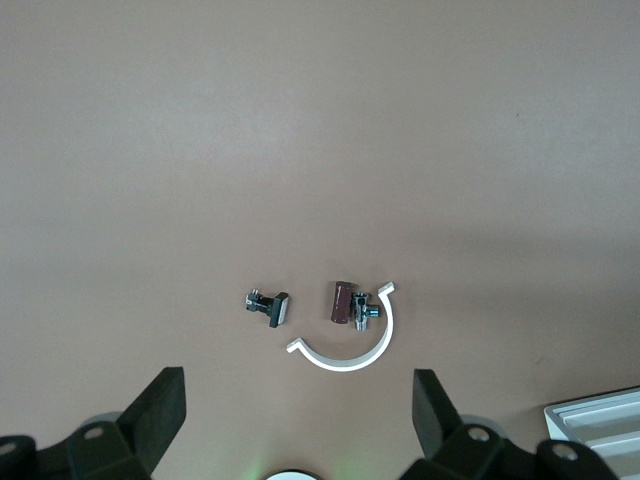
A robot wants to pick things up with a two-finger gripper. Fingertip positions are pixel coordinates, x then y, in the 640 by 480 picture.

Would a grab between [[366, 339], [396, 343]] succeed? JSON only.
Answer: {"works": true}

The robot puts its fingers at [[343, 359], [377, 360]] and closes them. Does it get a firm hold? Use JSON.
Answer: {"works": false, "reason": "finger_hits_object"}

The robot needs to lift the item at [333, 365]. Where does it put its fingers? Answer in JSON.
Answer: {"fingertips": [[350, 347], [370, 372]]}

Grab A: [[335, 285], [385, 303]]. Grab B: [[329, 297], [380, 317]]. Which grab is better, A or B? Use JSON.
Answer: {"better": "B", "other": "blocked"}

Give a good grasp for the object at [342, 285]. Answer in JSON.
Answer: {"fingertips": [[349, 277], [354, 331]]}

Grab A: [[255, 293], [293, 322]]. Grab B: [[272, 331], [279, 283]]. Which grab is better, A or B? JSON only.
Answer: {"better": "B", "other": "slips"}

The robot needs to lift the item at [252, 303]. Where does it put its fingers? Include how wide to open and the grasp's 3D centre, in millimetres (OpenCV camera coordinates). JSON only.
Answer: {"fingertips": [[264, 322], [277, 288]], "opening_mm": 62, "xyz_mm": [-84, 98, 624]}

